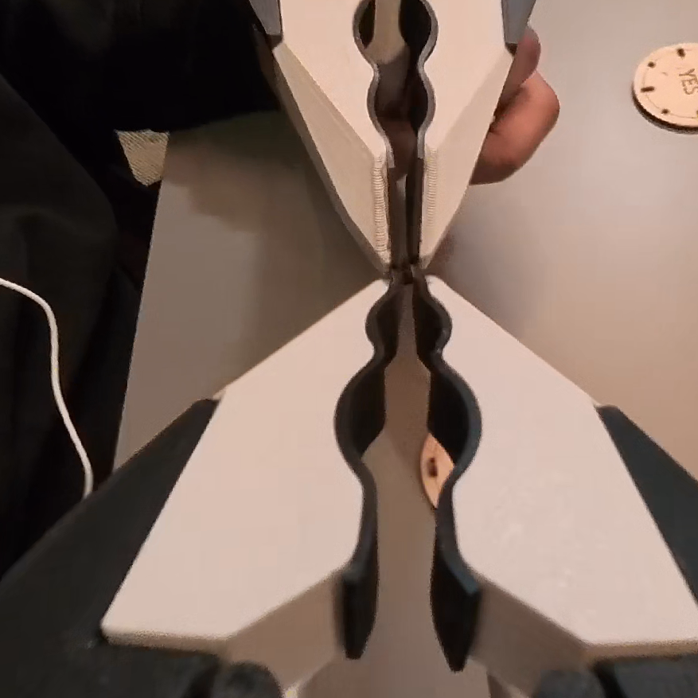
Who's closer to the camera, pixel x=200, y=572 or pixel x=475, y=204?
Options: pixel x=475, y=204 | pixel x=200, y=572
=> pixel x=200, y=572
Where along the depth axis is pixel x=315, y=660, counting from the camera?
Options: 3.4 centimetres | 7.3 centimetres | 15.7 centimetres
=> 7.3 centimetres
What's the camera depth reading for pixel x=482, y=605?
Options: 3.2 centimetres | 6.9 centimetres
=> 6.9 centimetres
Tell me the distance from the camera to pixel x=83, y=274.
Options: 32.0 centimetres | 239.7 centimetres | 62.6 centimetres | 122.6 centimetres
=> 32.0 centimetres
